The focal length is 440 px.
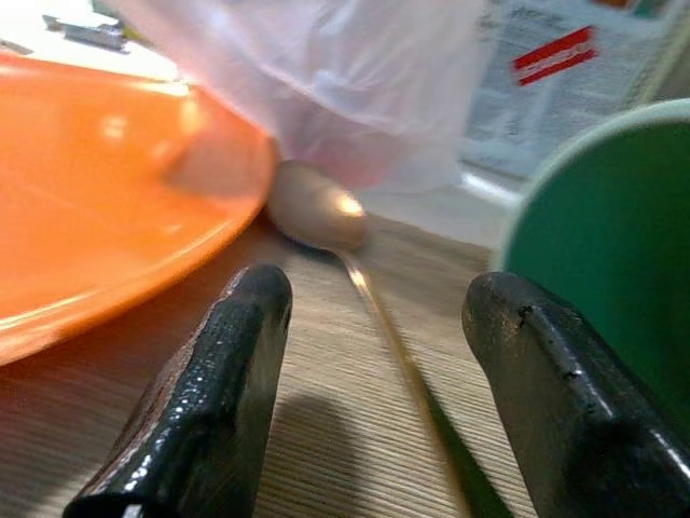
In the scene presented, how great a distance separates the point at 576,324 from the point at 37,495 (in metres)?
0.10

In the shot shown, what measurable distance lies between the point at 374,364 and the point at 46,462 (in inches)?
3.06

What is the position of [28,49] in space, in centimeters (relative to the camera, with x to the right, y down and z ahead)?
(-21.3, -13.9, 29.3)

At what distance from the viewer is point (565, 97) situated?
0.851ft

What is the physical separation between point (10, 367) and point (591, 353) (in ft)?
0.38

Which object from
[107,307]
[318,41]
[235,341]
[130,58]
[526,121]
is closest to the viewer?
[235,341]

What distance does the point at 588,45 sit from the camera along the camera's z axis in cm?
24.0

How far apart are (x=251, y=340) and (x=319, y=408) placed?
47 mm

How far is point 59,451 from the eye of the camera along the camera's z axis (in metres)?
0.09

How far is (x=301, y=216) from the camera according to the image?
0.17 meters

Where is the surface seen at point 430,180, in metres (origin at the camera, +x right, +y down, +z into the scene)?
(0.048, -0.041, 0.241)

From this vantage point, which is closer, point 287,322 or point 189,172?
point 287,322

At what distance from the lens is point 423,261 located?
177 millimetres

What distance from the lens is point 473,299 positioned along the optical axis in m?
0.10

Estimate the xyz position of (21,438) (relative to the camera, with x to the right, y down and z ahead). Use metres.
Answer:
(-0.064, 0.036, 0.085)

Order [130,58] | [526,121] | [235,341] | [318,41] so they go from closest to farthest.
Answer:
[235,341] → [318,41] → [526,121] → [130,58]

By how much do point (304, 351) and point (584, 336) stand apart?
7.5 centimetres

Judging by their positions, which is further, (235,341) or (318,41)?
(318,41)

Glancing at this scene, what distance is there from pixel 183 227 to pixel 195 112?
0.11 m

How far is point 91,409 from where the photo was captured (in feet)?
0.31

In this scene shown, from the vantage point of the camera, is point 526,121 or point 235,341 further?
point 526,121

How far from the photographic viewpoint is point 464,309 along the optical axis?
113mm

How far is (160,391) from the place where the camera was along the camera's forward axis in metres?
0.06
